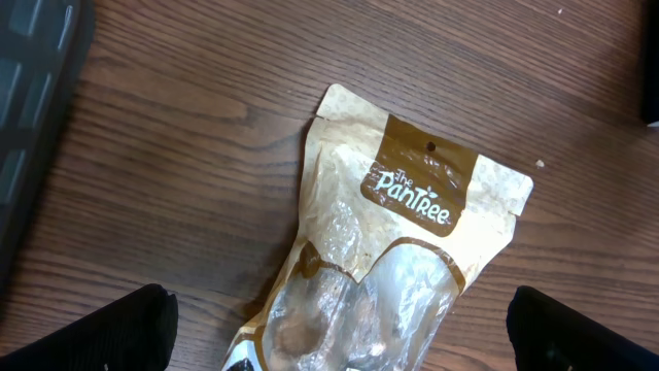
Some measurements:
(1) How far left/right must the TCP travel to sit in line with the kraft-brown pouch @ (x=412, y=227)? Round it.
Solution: Right 5 cm
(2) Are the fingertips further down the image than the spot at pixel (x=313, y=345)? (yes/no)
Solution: No
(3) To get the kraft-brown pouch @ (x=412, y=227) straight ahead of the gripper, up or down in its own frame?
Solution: Down
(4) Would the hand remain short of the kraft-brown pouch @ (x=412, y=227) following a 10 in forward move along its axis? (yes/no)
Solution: No
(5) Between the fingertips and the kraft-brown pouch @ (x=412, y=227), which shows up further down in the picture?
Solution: The fingertips
